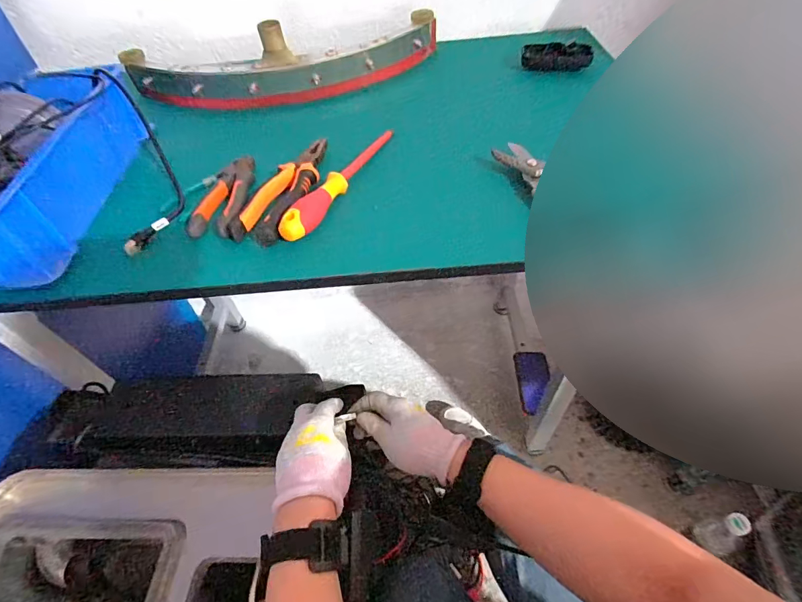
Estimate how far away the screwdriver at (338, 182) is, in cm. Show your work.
Edges: (280, 237), (393, 135)
Actual size across the view ≈ 18.9 cm
Size in pixels = √((393 − 280)² + (237 − 135)²) = 152 px
Focal length ≈ 410 px
Distance = focal length × actual size / size in pixels = 410 × 18.9 / 152 = 51.0 cm
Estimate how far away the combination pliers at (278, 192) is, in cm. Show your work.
Edges: (325, 138), (238, 241)
Actual size across the view ≈ 16.6 cm
Size in pixels = √((325 − 238)² + (241 − 138)²) = 135 px
Distance = focal length × actual size / size in pixels = 410 × 16.6 / 135 = 50.4 cm
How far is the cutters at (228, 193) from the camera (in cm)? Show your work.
Edges: (240, 157), (200, 237)
Actual size across the view ≈ 10.9 cm
Size in pixels = √((240 − 200)² + (237 − 157)²) = 89 px
Distance = focal length × actual size / size in pixels = 410 × 10.9 / 89 = 50.2 cm
